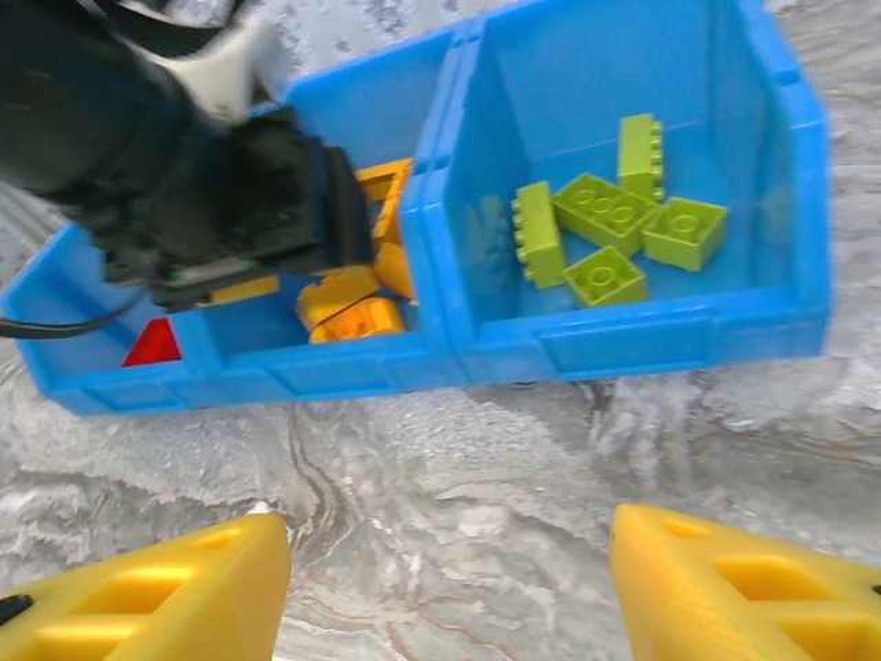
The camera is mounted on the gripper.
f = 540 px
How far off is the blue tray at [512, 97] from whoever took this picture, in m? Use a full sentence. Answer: The distance from the camera to the blue tray at [512, 97] is 0.377m.
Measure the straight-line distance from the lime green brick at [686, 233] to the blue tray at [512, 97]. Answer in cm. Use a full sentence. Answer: In the real scene, the lime green brick at [686, 233] and the blue tray at [512, 97] are separated by 16.5cm, point to point.
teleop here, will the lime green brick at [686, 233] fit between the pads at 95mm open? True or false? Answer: True
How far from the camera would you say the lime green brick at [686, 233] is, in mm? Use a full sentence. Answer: In this image, the depth of the lime green brick at [686, 233] is roughly 287mm.
